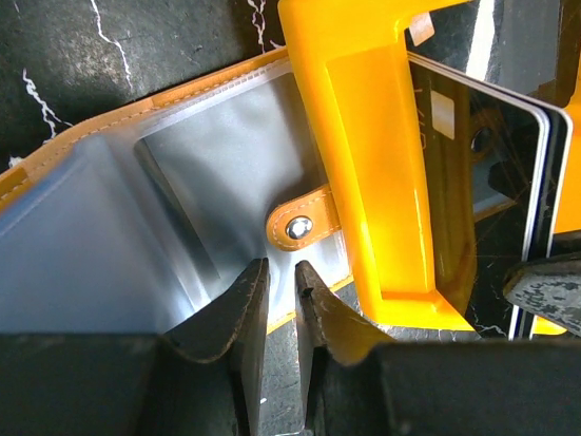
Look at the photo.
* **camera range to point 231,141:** 5.0 inches.
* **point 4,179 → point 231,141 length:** 2.4 inches.
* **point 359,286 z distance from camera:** 5.7 inches.
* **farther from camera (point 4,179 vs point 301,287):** Point 301,287.
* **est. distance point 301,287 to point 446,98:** 2.4 inches.
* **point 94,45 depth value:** 4.0 inches.
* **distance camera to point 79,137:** 4.1 inches.
